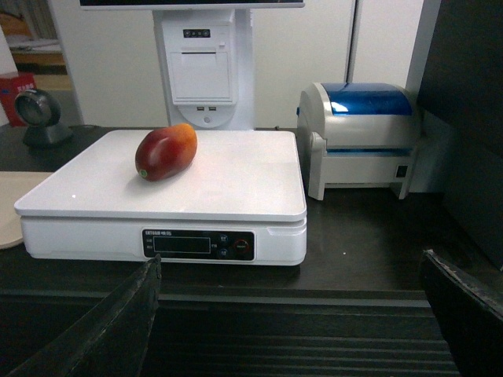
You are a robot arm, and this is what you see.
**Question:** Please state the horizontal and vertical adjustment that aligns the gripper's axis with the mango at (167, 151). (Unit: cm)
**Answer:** Aligning the claw with the mango at (167, 151) in the tool frame takes 13.0 centimeters to the left and 8.2 centimeters down.

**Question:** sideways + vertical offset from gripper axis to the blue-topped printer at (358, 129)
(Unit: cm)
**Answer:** To center the blue-topped printer at (358, 129) on the tool axis, the gripper moves 13.7 centimeters to the right and 8.5 centimeters down.

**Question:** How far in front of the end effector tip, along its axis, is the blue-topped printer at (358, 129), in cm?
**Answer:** The along-axis distance from the fingertips to the blue-topped printer at (358, 129) works out to 39.7 centimeters.

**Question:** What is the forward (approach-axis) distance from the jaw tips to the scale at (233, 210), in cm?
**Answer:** Along the tool axis, the scale at (233, 210) sits beyond the tool tip by 23.1 centimeters.

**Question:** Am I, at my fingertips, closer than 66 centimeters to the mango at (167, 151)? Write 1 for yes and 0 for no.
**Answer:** 1

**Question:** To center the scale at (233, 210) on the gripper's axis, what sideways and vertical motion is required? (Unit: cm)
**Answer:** The sideways and vertical offset from the gripper's axis to the scale at (233, 210) is 4.2 centimeters to the left and 12.6 centimeters down.

